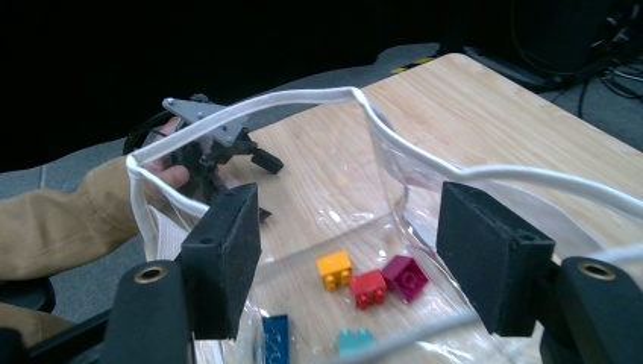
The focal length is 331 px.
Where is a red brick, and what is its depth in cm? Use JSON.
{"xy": [367, 290], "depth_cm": 30.0}
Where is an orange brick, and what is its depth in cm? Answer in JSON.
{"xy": [334, 269], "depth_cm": 31.6}
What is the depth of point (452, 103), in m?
0.511
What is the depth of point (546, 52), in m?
1.449
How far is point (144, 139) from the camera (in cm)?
38.0
